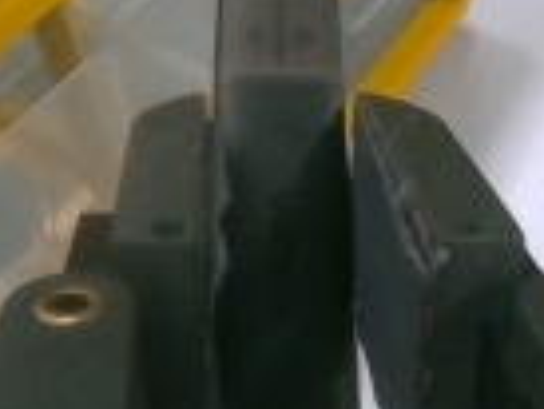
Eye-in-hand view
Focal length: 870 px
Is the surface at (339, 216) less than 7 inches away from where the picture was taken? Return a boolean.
True
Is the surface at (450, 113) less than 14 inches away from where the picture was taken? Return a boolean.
False
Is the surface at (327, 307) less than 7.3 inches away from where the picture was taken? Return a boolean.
True
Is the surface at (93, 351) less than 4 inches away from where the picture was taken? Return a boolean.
True
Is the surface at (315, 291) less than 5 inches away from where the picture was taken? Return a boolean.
True
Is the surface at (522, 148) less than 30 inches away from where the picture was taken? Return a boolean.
True
